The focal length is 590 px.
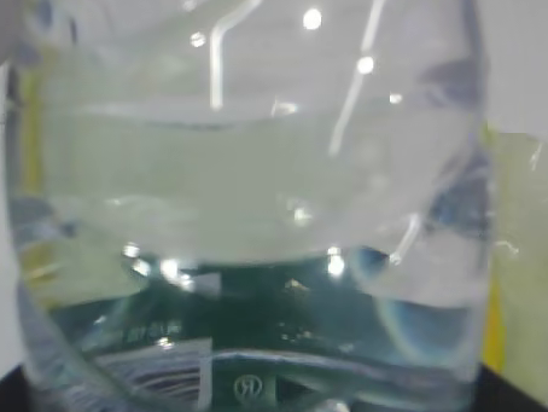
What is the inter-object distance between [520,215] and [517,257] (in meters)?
0.02

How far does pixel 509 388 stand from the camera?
0.279 ft

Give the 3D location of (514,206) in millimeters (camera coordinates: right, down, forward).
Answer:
(134, 0, 344)

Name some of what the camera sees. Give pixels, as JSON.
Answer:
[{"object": "water bottle", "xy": [249, 203]}]

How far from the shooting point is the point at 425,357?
9.3cm

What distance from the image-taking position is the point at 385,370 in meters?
0.11

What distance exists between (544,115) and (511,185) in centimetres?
18.6

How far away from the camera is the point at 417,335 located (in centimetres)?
10.1

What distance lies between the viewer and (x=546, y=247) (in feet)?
1.08

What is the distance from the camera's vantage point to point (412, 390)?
94mm

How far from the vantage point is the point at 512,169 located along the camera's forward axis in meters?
0.35

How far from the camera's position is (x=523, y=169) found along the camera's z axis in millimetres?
343

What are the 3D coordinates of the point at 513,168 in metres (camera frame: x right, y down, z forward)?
(0.135, -0.022, 0.347)
